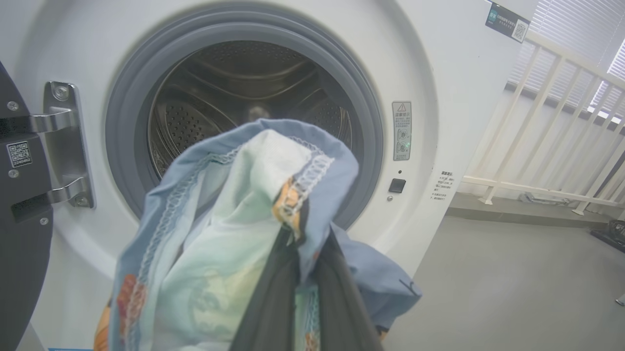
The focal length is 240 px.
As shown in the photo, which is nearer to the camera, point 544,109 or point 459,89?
point 459,89

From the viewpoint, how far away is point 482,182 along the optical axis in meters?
1.379

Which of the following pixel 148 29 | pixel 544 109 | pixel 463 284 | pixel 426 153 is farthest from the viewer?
pixel 544 109

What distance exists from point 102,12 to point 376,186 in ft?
1.165

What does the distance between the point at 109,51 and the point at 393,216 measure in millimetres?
395

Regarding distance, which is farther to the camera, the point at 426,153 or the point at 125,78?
the point at 426,153

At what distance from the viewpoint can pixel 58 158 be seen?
0.232 m

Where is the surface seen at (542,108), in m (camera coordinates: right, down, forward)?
(1.228, -0.331, 1.192)

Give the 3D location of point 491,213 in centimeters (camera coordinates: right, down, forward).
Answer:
(105.1, 24.7, 134.5)

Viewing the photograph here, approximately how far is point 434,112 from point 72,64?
0.386m

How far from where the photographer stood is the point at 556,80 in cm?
112.4

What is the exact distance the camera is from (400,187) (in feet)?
1.141

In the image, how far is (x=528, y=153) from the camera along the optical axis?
1.318m

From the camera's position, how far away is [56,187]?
228 mm

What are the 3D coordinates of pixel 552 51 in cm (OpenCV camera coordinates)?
(115.8, -57.1, 105.6)

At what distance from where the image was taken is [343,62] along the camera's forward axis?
25.9 centimetres

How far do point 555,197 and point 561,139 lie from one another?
475mm

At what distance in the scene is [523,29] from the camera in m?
0.259

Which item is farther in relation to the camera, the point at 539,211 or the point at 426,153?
the point at 539,211

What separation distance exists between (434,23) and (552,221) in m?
1.890

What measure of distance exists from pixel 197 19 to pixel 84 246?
293 millimetres

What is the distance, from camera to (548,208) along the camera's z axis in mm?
1504

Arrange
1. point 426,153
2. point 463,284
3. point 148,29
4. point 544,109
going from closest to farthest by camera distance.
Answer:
point 148,29 < point 426,153 < point 463,284 < point 544,109
